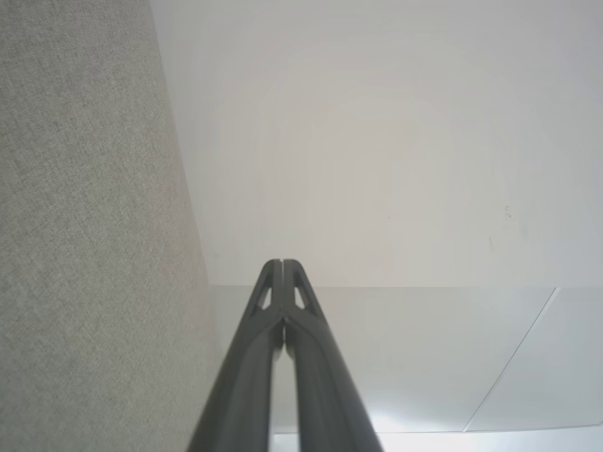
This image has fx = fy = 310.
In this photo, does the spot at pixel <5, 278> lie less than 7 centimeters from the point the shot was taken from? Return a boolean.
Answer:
False
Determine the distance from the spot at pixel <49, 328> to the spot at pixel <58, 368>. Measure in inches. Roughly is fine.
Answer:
roughly 1 inch
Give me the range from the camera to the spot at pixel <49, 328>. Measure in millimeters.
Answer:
I'd estimate 161 millimeters.
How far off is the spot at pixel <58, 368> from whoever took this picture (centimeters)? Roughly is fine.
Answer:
Roughly 17 centimeters.
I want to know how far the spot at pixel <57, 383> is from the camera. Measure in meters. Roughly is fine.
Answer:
The depth is 0.16 meters.
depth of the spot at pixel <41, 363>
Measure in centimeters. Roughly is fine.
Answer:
Estimated at 16 centimeters.
